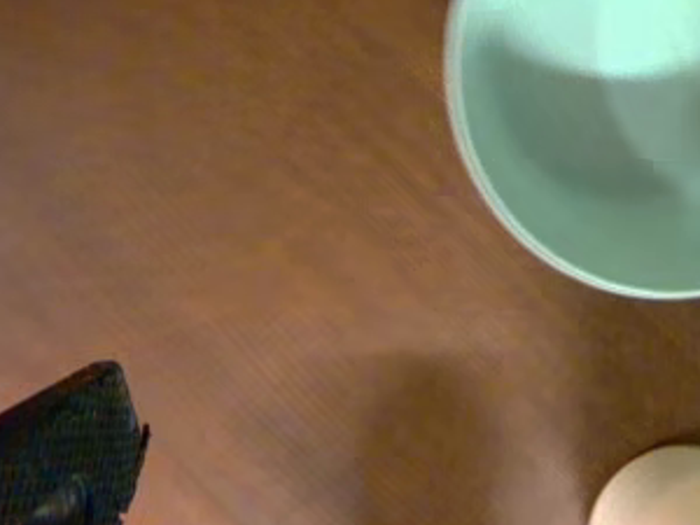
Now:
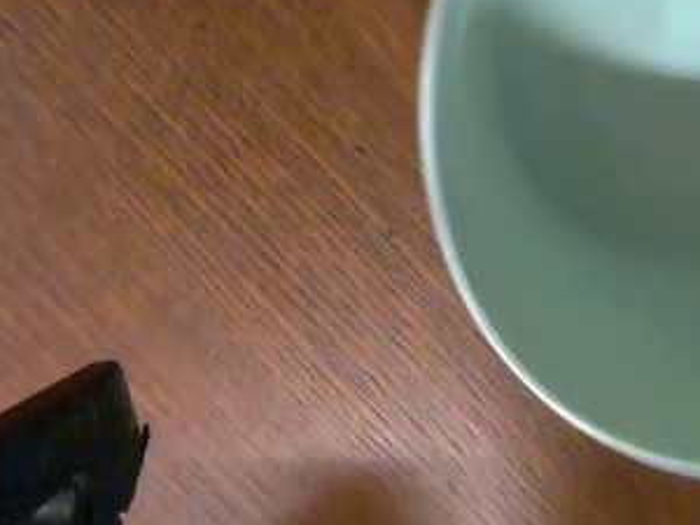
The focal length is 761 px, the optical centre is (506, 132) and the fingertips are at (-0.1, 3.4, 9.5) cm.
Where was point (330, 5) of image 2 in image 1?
[394, 51]
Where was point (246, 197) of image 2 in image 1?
[349, 173]
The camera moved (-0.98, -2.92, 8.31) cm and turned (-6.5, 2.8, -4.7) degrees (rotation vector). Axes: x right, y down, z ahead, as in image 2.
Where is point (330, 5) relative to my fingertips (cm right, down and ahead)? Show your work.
In image 1: (394, 51)
Lens distortion: small
Corrected for the turn = (394, 51) rotated by (6.5, -2.8, 4.7) degrees = (364, -50)
Shift in y = -50 − 5 = -55 px
Pixels from centre = -50 − 132 = -182 px
Depth = (focal length × move down − pixels from centre × move ahead) / shift = (761 × (-2.92) − (-182) × 8.31) / (-55) = (-2222.12 − (-1512.42)) / (-55) = -709.7 / (-55) = 12.9 cm
Right of the camera = (x − centre x) × depth / focal length = (330 − 506) × 12.9 / 761 = -3.0 cm
Down from the camera = (y − centre y) × depth / focal length = (5 − 132) × 12.9 / 761 = -2.2 cm
From the fingertips = (right, down, depth) − fingertips = (-3.0, -2.2, 12.9) − (-0.1, 3.4, 9.5) = (-2.9, -5.6, 3.4) cm
Between the fingers? no
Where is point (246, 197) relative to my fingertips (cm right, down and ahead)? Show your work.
In image 1: (349, 173)
Lens distortion: small
Corrected for the turn = (349, 173) rotated by (6.5, -2.8, 4.7) degrees = (310, 72)
Shift in y = 72 − 197 = -125 px
Pixels from centre = 72 − 132 = -60 px
Depth = (focal length × move down − pixels from centre × move ahead) / shift = (761 × (-2.92) − (-60) × 8.31) / (-125) = (-2222.12 − (-498.6)) / (-125) = -1723.52 / (-125) = 13.8 cm
Right of the camera = (x − centre x) × depth / focal length = (246 − 506) × 13.8 / 761 = -4.7 cm
Down from the camera = (y − centre y) × depth / focal length = (197 − 132) × 13.8 / 761 = 1.2 cm
From the fingertips = (right, down, depth) − fingertips = (-4.7, 1.2, 13.8) − (-0.1, 3.4, 9.5) = (-4.6, -2.2, 4.3) cm
Between the fingers? no
